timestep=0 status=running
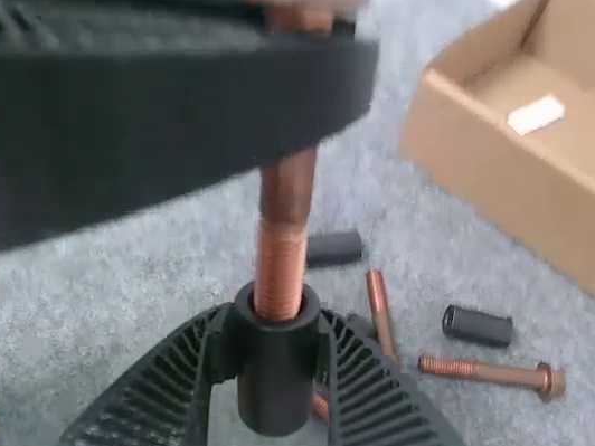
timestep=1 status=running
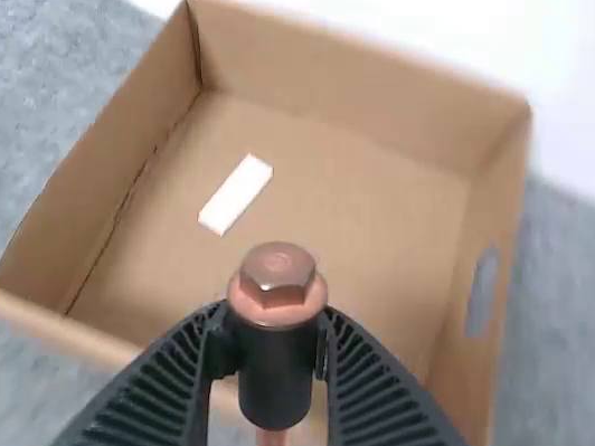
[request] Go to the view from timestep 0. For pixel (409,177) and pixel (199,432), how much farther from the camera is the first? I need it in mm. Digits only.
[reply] 252
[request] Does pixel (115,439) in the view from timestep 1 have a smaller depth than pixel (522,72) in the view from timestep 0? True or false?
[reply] True.
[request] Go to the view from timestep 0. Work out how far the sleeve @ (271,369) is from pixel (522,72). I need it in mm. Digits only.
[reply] 382
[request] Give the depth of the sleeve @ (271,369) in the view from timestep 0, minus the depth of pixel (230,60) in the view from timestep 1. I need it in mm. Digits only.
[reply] -184
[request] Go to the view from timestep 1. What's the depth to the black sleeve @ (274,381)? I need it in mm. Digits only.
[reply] 122
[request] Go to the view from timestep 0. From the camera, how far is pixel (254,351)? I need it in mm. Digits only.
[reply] 116
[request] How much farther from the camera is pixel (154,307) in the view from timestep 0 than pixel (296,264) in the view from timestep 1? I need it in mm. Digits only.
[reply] 161
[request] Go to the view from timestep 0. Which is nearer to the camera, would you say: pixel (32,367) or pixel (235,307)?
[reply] pixel (235,307)
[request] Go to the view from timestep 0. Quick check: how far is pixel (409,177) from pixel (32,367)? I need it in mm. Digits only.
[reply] 249
